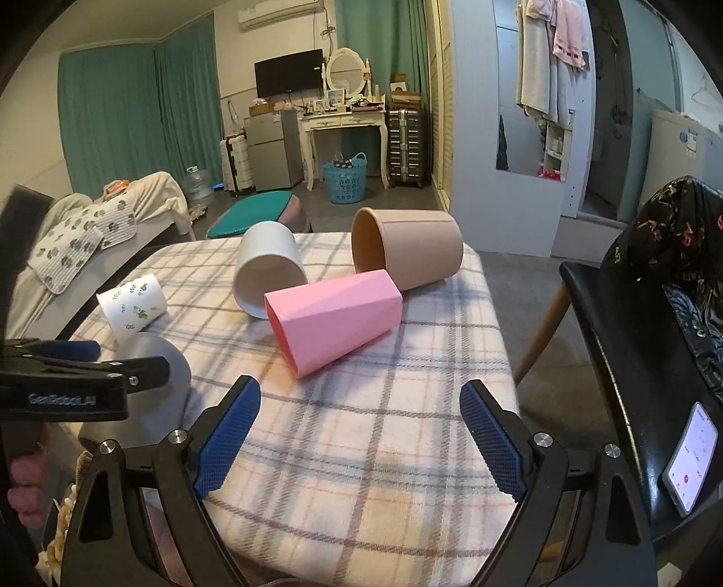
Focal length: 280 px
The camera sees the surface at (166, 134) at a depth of 245.1 centimeters.
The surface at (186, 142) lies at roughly 260.6 centimeters from the camera.
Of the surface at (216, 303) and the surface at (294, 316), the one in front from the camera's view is the surface at (294, 316).
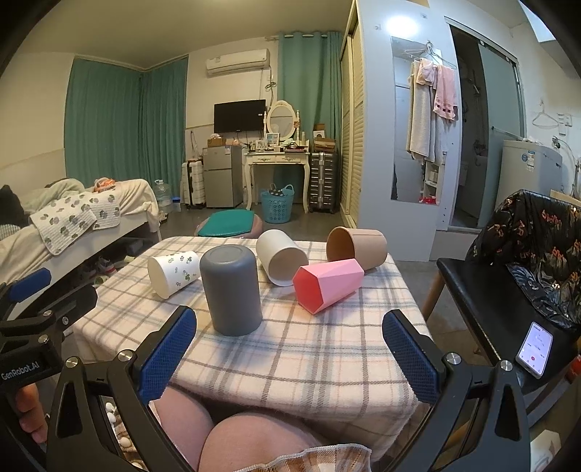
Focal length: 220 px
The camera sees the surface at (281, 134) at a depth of 260.9 centimeters.
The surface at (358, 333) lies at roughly 26.2 centimeters from the camera.
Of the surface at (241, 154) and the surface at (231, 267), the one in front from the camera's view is the surface at (231, 267).
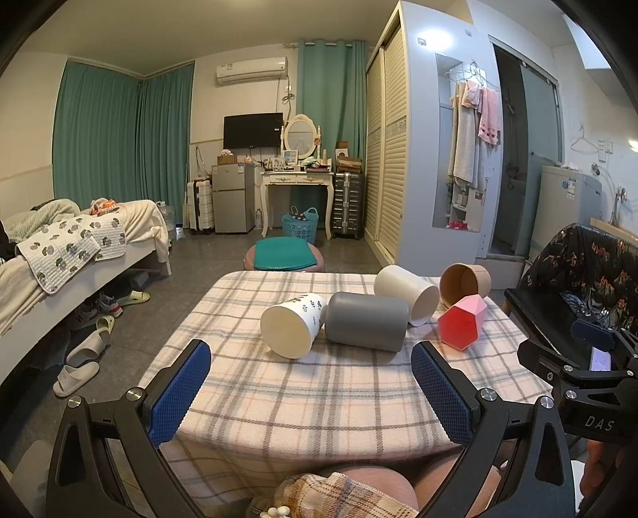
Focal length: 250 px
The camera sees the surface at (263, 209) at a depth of 256.8 centimeters.
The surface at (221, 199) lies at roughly 255.5 centimeters from the camera.
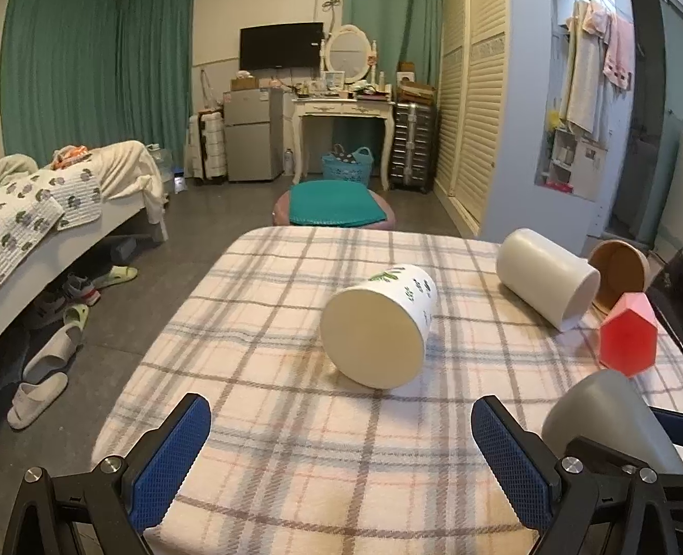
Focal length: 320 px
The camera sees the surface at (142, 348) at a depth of 90.4 centimeters.
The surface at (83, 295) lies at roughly 103.6 centimeters from the camera.
